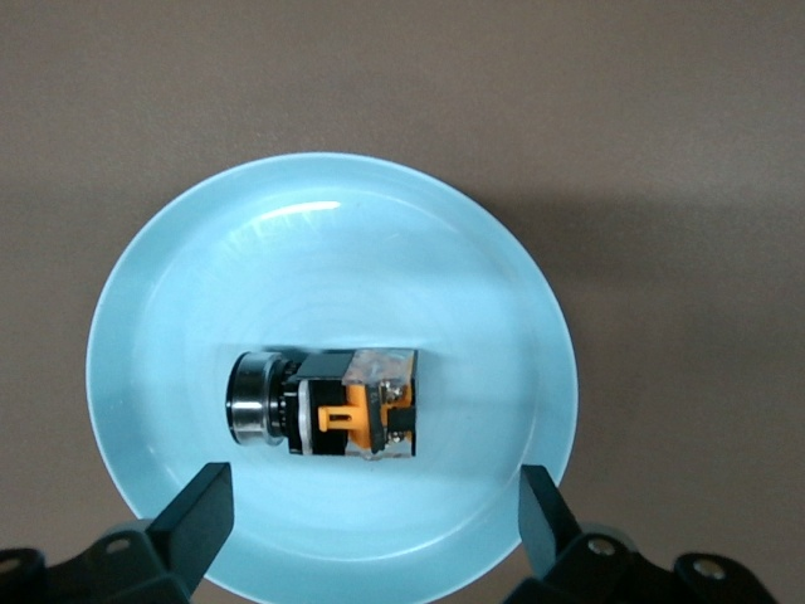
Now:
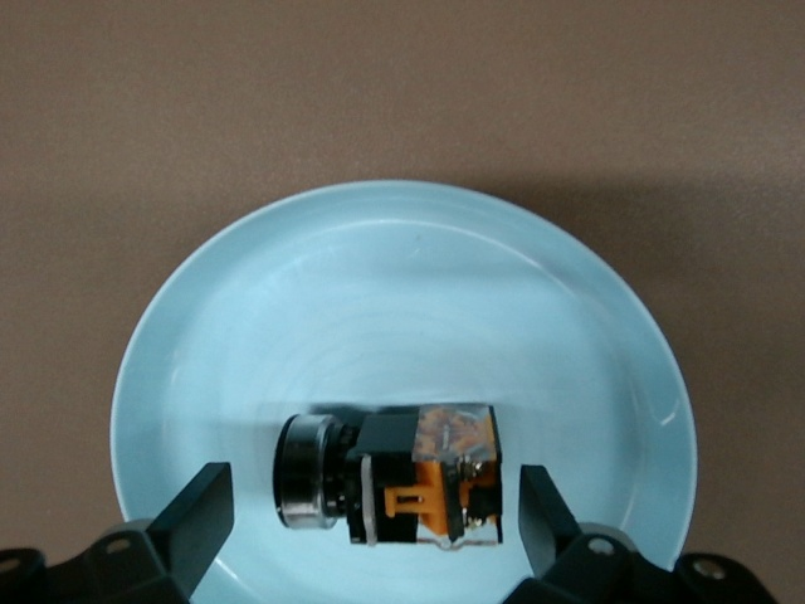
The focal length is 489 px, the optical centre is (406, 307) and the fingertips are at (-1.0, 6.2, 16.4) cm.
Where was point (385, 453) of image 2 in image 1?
[320, 378]
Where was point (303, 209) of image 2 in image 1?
[261, 176]
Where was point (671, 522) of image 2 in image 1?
[559, 445]
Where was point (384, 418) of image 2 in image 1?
[324, 356]
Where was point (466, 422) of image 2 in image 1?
[393, 360]
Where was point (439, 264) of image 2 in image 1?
[377, 228]
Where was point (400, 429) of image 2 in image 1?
[336, 363]
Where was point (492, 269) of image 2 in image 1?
[421, 235]
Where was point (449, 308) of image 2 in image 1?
[384, 267]
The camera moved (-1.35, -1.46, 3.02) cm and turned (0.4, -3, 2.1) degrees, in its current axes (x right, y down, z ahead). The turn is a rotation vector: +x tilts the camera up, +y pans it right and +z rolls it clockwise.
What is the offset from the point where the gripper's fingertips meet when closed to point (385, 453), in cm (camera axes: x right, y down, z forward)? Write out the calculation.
In image 1: (320, 378)
Lens distortion: small
Corrected for the turn = (320, 378) rotated by (-0.4, 3, -2.1) degrees = (349, 384)
Parallax in y = 384 - 453 = -69 px
Pixels from centre = 384 - 307 = 77 px
Depth = (focal length * move down - pixels from centre * move ahead) / parallax = (489 * (-1.46) - 77 * 3.02) / (-69) = (-713.94 - 232.54) / (-69) = -946.48 / (-69) = 13.7 cm
Right of the camera = (x - centre x) * depth / focal length = (385 - 406) * 13.7 / 489 = -0.6 cm
Down from the camera = (y - centre y) * depth / focal length = (453 - 307) * 13.7 / 489 = 4.1 cm
From the fingertips = (right, down, depth) - fingertips = (-0.6, 4.1, 13.7) - (-1.0, 6.2, 16.4) = (0.4, -2.1, -2.7) cm
If I closed now, would that point be between the fingertips? no
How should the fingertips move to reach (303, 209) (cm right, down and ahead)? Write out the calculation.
In image 1: (261, 176)
Lens distortion: small
Corrected for the turn = (261, 176) rotated by (-0.4, 3, -2.1) degrees = (284, 186)
Parallax in y = 186 - 209 = -23 px
Pixels from centre = 186 - 307 = -121 px
Depth = (focal length * move down - pixels from centre * move ahead) / parallax = (489 * (-1.46) - (-121) * 3.02) / (-23) = (-713.94 - (-365.42)) / (-23) = -348.52 / (-23) = 15.2 cm
Right of the camera = (x - centre x) * depth / focal length = (303 - 406) * 15.2 / 489 = -3.2 cm
Down from the camera = (y - centre y) * depth / focal length = (209 - 307) * 15.2 / 489 = -3.0 cm
From the fingertips = (right, down, depth) - fingertips = (-3.2, -3.0, 15.2) - (-1.0, 6.2, 16.4) = (-2.2, -9.2, -1.2) cm
If I closed now, would that point be between the fingertips? no
